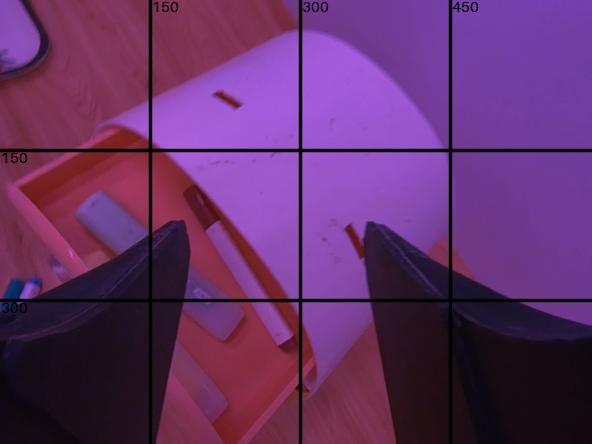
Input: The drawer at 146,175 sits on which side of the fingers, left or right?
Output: left
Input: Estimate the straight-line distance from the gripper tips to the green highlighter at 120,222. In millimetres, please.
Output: approximately 159 mm
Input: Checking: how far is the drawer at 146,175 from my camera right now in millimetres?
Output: approximately 311 mm
